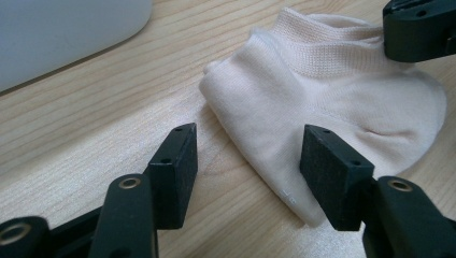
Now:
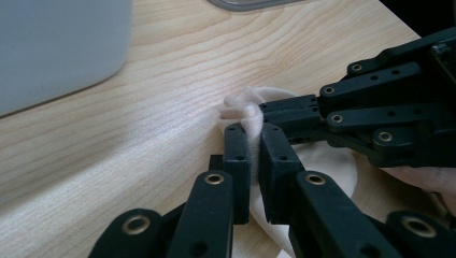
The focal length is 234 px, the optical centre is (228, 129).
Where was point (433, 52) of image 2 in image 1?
moved
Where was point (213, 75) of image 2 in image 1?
[247, 24]
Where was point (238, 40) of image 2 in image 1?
out of view
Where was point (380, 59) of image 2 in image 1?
moved
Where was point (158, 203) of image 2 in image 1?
hidden
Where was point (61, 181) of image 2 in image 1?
[92, 133]
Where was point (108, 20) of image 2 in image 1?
out of view
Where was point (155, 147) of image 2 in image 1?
[182, 100]
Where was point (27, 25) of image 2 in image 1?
out of view
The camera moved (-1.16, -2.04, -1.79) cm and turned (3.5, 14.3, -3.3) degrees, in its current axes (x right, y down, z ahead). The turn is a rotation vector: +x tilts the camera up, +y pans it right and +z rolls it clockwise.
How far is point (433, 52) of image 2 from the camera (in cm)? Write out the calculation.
In image 1: it moved, so can't triangulate
Estimated depth ≈ 11.6 cm
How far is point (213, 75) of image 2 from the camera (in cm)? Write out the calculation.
In image 1: (247, 24)
Lens distortion: small
Corrected for the turn = (247, 24) rotated by (-3.5, -14.3, 3.3) degrees = (194, 40)
Shift in y = 40 − 75 = -35 px
Pixels from centre = 40 − 129 = -89 px
Depth = (focal length × move down − pixels from centre × move ahead) ÷ shift = (234 × (-2.04) − (-89) × (-1.79)) ÷ (-35) = (-477.36 − 159.31) ÷ (-35) = -636.67 ÷ (-35) = 18.2 cm
